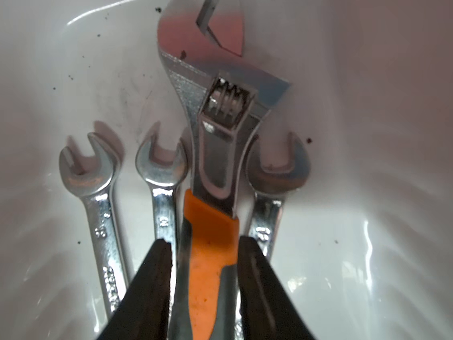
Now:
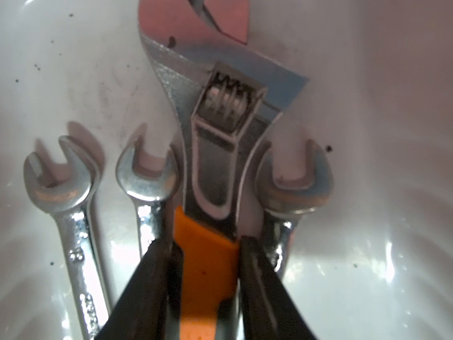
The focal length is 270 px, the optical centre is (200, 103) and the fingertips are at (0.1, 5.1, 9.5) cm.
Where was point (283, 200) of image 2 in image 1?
[271, 183]
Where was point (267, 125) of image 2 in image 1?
[258, 120]
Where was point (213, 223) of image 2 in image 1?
[216, 202]
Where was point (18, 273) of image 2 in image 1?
[52, 246]
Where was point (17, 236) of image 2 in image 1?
[52, 215]
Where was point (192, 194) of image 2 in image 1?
[199, 178]
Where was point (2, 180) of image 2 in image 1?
[41, 169]
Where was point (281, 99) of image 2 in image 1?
[269, 100]
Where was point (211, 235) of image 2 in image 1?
[214, 212]
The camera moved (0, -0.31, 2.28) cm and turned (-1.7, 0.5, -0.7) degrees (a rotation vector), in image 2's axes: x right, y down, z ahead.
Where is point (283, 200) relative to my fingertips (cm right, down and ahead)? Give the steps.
In image 1: (271, 183)
Lens distortion: small
With the camera's turn undone = (271, 183) rotated by (1.7, -0.5, 0.7) degrees = (267, 175)
Disparity in y = 175 - 200 = -25 px
Pixels from centre = 175 - 103 = 72 px
Depth = (focal length * move down - pixels from centre * move ahead) / disparity = (270 * (-0.31) - 72 * 2.28) / (-25) = (-83.7 - 164.16) / (-25) = -247.86 / (-25) = 9.9 cm
Right of the camera ~ 3.1 cm
Down from the camera ~ 3.3 cm
Offset = (right, down, depth) - fingertips = (3.1, 3.3, 9.9) - (0.1, 5.1, 9.5) = (3.0, -1.8, 0.4) cm
Between the fingers? maybe
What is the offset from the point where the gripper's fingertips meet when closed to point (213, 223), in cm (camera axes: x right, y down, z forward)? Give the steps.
In image 1: (216, 202)
Lens distortion: small
With the camera's turn undone = (216, 202) rotated by (1.7, -0.5, 0.7) degrees = (212, 193)
Disparity in y = 193 - 223 = -30 px
Pixels from centre = 193 - 103 = 90 px
Depth = (focal length * move down - pixels from centre * move ahead) / disparity = (270 * (-0.31) - 90 * 2.28) / (-30) = (-83.7 - 205.2) / (-30) = -288.9 / (-30) = 9.6 cm
Right of the camera ~ 0.4 cm
Down from the camera ~ 4.0 cm
Offset = (right, down, depth) - fingertips = (0.4, 4.0, 9.6) - (0.1, 5.1, 9.5) = (0.3, -1.1, 0.1) cm
Between the fingers? maybe
